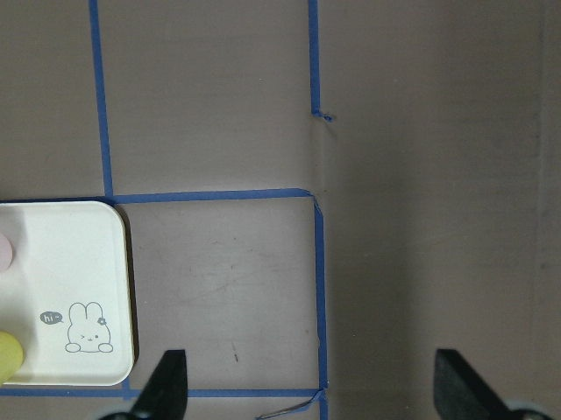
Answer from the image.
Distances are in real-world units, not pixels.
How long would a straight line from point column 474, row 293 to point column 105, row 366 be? 0.443 m.
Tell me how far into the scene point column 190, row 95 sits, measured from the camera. 0.450 m.
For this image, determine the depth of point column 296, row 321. 0.474 m.
